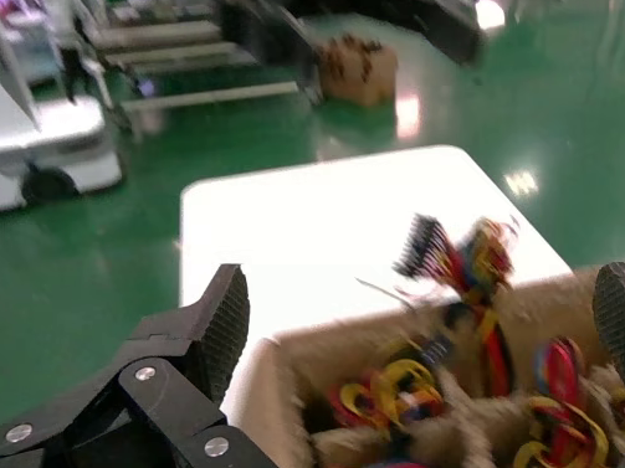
Does the spot at pixel column 425, row 379 appear closer to the camera than the spot at pixel column 14, row 216 in this picture?
1: No 2: Yes
2
Is the spot at pixel column 282, row 114 or is the spot at pixel column 508, row 19 the farther one from the camera?
1: the spot at pixel column 508, row 19 2: the spot at pixel column 282, row 114
1
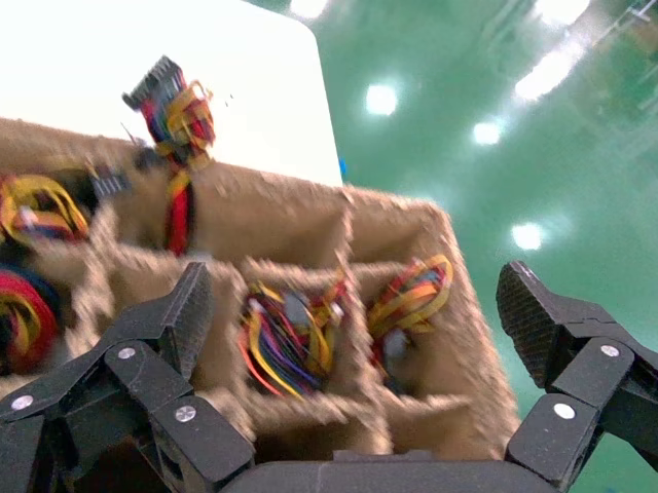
Does the spot at pixel column 88, row 168 appear closer to the camera than the spot at pixel column 130, row 57 in this picture?
1: No 2: Yes
2
Is the spot at pixel column 277, row 178 or is the spot at pixel column 432, row 150 the farther one from the camera?
1: the spot at pixel column 277, row 178 2: the spot at pixel column 432, row 150
2
